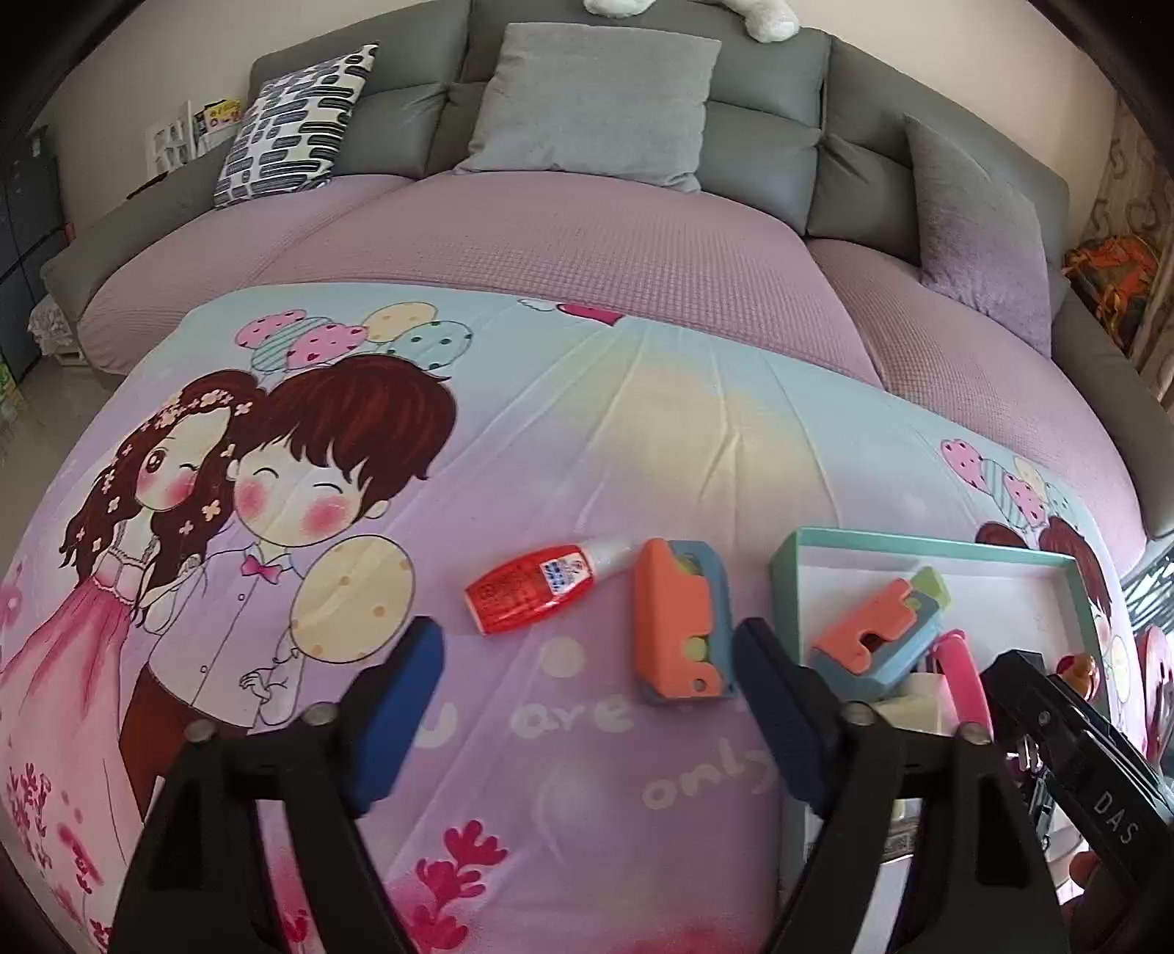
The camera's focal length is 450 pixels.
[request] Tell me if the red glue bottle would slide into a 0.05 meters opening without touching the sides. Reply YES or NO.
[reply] YES
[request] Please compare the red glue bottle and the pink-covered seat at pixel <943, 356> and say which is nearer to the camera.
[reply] red glue bottle
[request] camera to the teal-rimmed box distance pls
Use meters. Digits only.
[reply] 0.12
